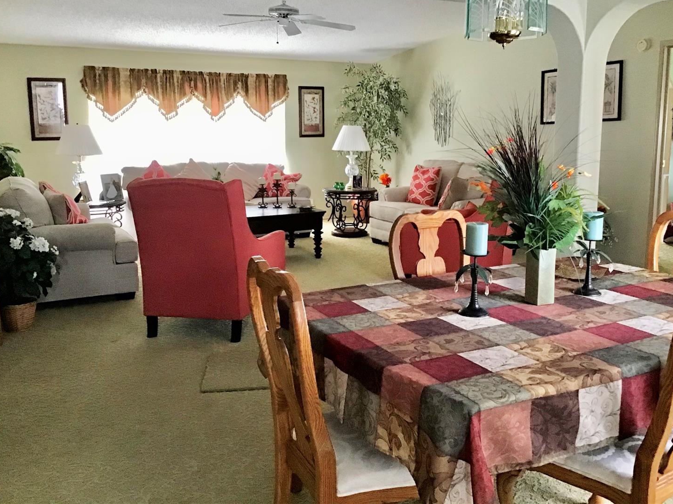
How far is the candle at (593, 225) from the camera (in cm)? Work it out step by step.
Edges: (594, 211), (594, 241)
Real size ≈ 11.6 cm
Size in the image = 241 - 211 = 30 px
Focal length ≈ 670 px
Depth = focal length · real size / size in the image = 670 · 11.6 / 30 = 259.1 cm
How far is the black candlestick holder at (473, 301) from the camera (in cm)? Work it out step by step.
Edges: (476, 257), (463, 316)
Real size ≈ 21.2 cm
Size in the image = √((476 - 463)² + (316 - 257)²) = 60 px
Depth = focal length · real size / size in the image = 670 · 21.2 / 60 = 236.7 cm
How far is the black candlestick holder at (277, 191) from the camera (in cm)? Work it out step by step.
Edges: (277, 179), (277, 208)
Real size ≈ 32.4 cm
Size in the image = 208 - 179 = 29 px
Depth = focal length · real size / size in the image = 670 · 32.4 / 29 = 748.6 cm
